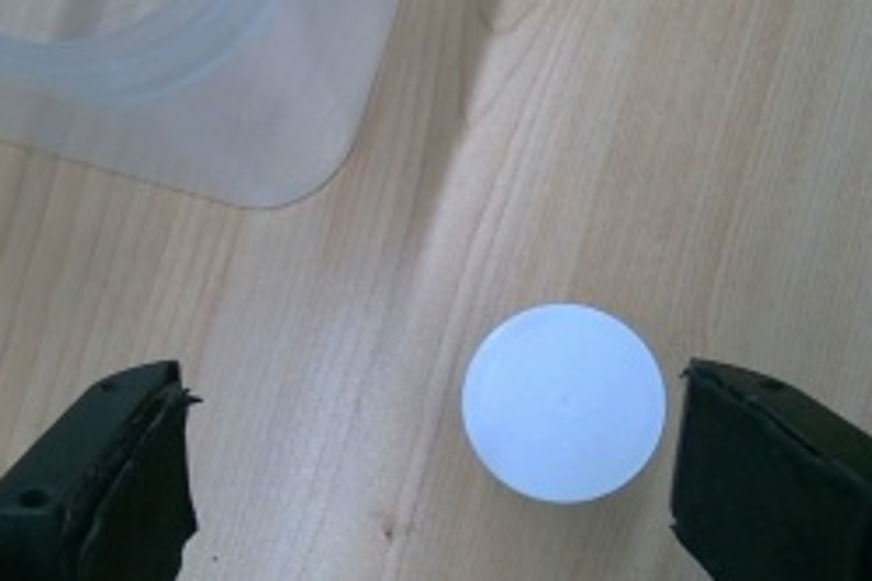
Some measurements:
Determine whether the white ball is narrower than 0.08 metres. (Y/N)
Y

How far is the white ball from where the picture was taken? (Unit: meters) Leave out the unit.
0.15

